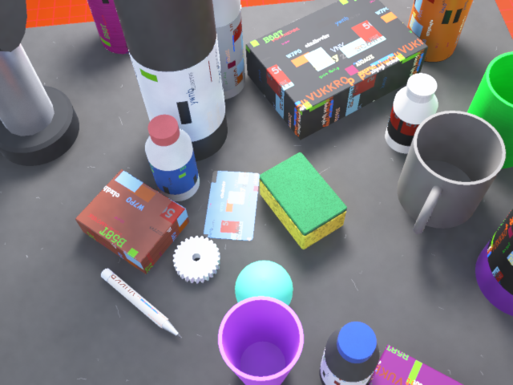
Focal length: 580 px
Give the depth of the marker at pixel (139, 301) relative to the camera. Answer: approximately 588 mm
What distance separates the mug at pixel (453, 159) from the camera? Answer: approximately 660 mm
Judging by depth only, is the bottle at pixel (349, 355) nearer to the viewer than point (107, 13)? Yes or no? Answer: yes
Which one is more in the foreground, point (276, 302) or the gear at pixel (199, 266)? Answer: point (276, 302)
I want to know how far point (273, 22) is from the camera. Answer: approximately 796 mm
